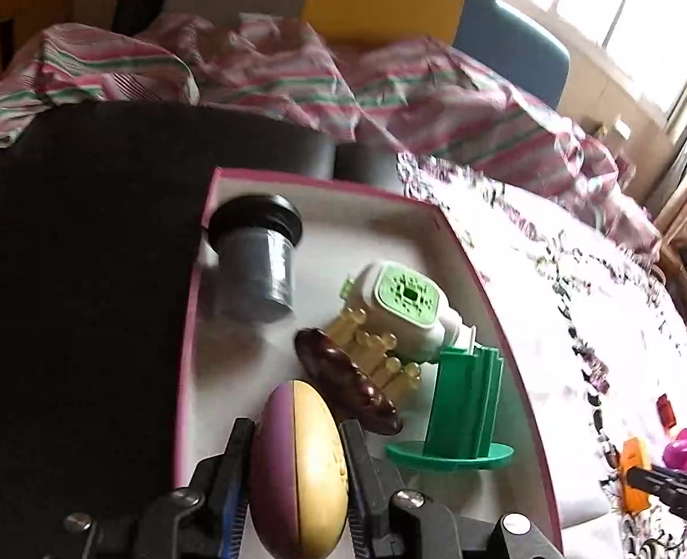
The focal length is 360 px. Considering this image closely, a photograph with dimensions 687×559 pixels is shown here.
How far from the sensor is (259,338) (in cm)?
19.6

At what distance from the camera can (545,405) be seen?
239 millimetres

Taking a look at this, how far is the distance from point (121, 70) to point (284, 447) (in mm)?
614

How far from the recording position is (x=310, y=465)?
80 millimetres

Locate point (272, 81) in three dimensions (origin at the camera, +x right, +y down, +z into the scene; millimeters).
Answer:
(-105, -336, 531)

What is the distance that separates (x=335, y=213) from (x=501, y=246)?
19.8cm

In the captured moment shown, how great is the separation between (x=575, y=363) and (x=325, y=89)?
0.53 m

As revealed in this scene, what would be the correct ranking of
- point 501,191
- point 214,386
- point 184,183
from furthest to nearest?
point 501,191 > point 184,183 > point 214,386

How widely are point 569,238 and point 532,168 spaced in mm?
163

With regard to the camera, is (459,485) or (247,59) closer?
(459,485)

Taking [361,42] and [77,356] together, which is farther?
[361,42]

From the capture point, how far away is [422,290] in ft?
0.64

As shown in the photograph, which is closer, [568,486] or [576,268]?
[568,486]

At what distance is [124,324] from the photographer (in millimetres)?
183

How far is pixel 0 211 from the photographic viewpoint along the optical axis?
208 millimetres

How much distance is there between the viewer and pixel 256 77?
1.741ft

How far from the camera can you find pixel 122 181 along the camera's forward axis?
27.0cm

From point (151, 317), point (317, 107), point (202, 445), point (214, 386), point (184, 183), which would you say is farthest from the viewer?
point (317, 107)

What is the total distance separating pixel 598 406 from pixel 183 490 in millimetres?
353

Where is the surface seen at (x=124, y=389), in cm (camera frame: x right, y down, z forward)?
(-11.5, 5.5, 15.8)

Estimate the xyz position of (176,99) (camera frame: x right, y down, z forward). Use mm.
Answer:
(-222, -265, 426)

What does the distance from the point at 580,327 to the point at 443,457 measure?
0.29 m

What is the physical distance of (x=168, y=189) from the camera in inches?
10.88
